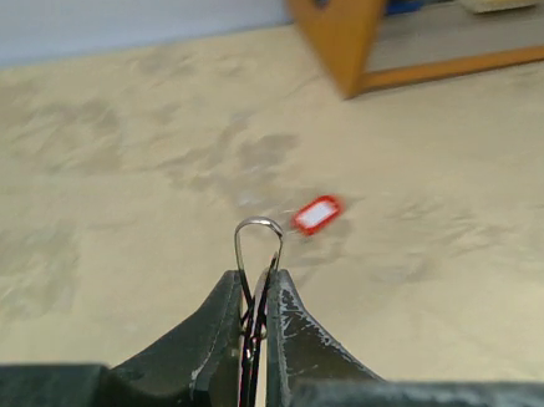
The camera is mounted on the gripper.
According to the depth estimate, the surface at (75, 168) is 42.4 cm from the camera.
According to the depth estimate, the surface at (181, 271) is 36.5 cm from the camera.
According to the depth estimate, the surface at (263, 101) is 49.0 cm from the camera.
